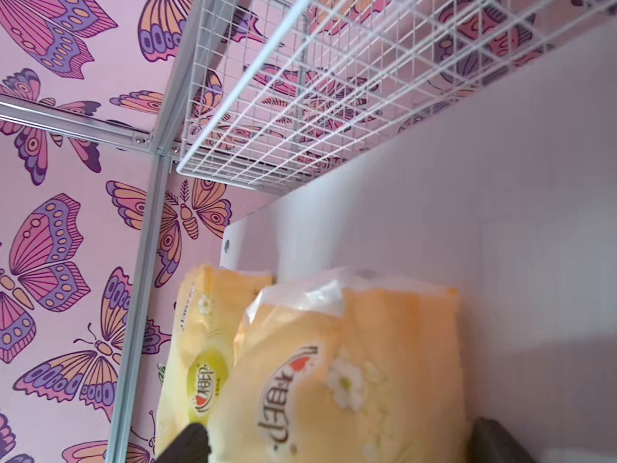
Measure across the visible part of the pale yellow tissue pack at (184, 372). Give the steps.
Actual span ≈ 10.0 cm
Endpoints: (156, 436), (231, 271)
Span in the image = √((231 - 156)² + (436 - 271)²) = 181 px
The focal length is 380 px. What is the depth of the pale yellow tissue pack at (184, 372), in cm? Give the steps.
Depth = focal length × actual span / span in the image = 380 × 10.0 / 181 = 21.0 cm
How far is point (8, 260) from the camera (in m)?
0.624
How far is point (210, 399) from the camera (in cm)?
19.7
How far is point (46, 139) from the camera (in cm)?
66.1
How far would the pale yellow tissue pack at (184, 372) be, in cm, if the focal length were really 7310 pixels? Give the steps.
Depth = focal length × actual span / span in the image = 7310 × 10.0 / 181 = 403.9 cm
